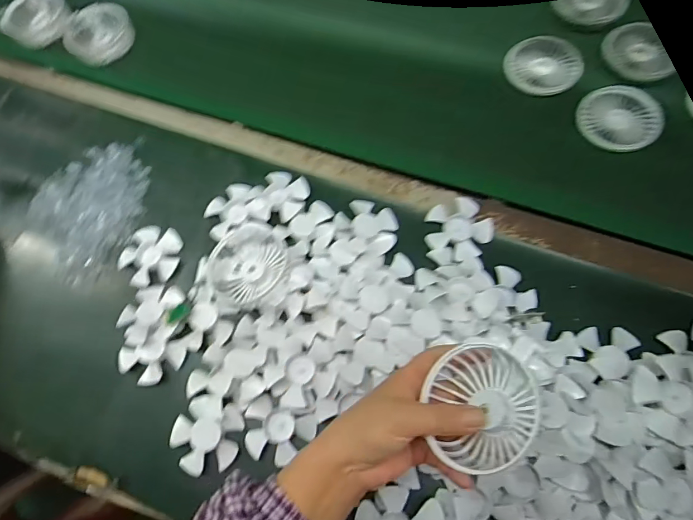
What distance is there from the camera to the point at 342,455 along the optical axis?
318mm

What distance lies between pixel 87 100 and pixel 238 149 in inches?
9.65

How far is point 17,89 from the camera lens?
644 mm

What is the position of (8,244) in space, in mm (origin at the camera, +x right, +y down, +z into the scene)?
(-435, -20, 568)

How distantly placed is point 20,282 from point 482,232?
0.56 meters

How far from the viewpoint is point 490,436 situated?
324 millimetres

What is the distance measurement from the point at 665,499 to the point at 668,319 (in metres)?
0.18

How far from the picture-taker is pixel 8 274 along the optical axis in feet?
1.81

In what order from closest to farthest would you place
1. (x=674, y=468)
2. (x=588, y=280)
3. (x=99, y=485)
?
(x=674, y=468), (x=99, y=485), (x=588, y=280)

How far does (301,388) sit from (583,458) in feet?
0.84

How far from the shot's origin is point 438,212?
1.638 ft

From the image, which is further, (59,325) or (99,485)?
(59,325)

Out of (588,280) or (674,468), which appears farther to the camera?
(588,280)

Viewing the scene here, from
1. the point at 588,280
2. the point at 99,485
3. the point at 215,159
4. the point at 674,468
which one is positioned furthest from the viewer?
the point at 215,159

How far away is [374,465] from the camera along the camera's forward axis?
1.043ft

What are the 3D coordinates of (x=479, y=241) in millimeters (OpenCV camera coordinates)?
(147, -20, 486)

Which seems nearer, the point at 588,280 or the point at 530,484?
the point at 530,484

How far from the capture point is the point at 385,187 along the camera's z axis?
53.4 cm

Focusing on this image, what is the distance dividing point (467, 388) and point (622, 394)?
0.540 ft

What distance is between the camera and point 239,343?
0.47 metres

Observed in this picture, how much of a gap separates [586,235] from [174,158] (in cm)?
51.0

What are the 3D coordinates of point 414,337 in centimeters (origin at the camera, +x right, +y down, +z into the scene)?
(6.6, 7.6, 42.9)

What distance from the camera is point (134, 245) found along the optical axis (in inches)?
20.77
